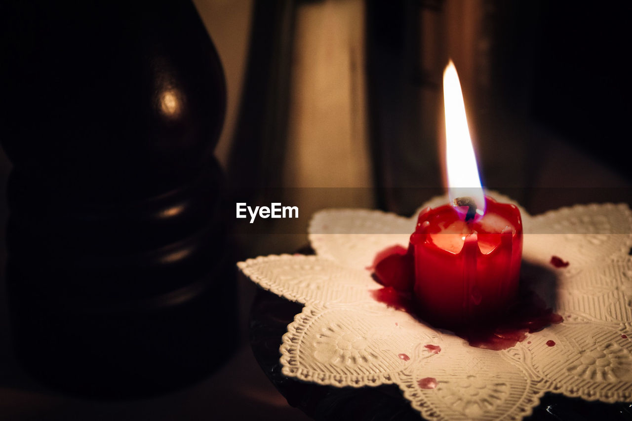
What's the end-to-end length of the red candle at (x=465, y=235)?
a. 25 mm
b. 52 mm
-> b
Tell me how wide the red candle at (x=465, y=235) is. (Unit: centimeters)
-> 2.2 cm
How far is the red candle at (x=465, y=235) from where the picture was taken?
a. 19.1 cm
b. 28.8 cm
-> a
